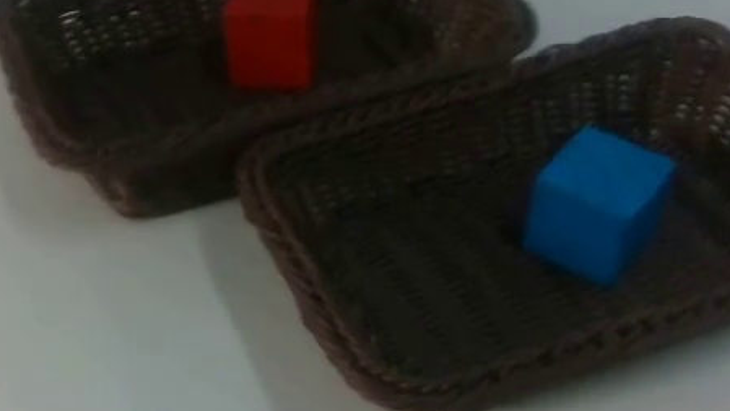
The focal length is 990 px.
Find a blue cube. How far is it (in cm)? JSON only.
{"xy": [600, 197], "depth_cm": 47.1}
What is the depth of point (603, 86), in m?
0.555
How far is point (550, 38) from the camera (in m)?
0.658
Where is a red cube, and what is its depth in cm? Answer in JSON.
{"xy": [267, 20], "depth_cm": 57.0}
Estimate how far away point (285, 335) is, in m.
0.508
